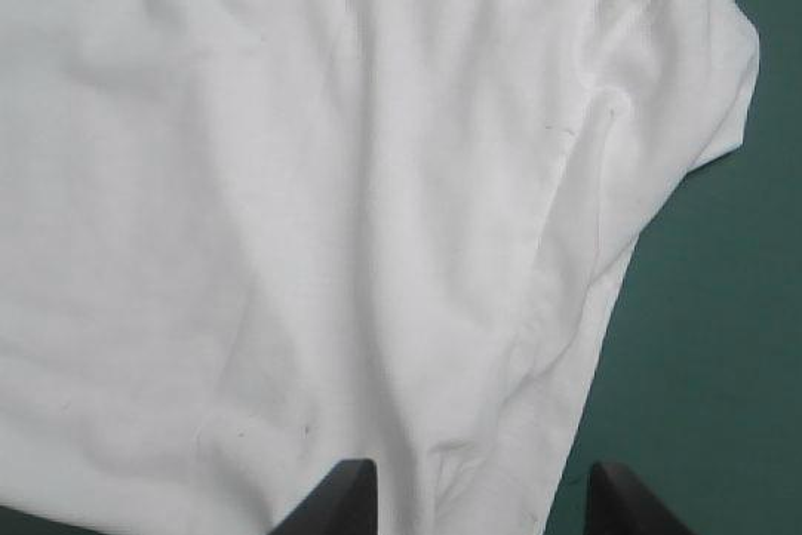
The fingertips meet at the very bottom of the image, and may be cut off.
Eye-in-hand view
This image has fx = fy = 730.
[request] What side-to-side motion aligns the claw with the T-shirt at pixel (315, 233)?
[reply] 6.5 centimetres left
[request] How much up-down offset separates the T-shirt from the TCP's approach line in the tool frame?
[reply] 0.2 centimetres up
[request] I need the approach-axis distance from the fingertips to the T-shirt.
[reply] Approximately 18.5 centimetres
